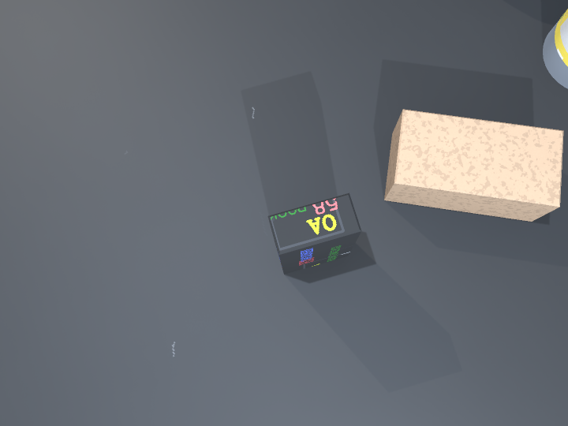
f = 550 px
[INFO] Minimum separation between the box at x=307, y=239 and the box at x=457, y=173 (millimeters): 28 mm
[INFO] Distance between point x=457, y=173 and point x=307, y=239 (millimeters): 87 mm
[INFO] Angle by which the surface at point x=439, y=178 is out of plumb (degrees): 90°
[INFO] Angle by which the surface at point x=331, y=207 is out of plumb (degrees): 90°
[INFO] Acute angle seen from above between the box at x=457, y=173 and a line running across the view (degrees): 9°
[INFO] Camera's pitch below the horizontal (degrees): 77°
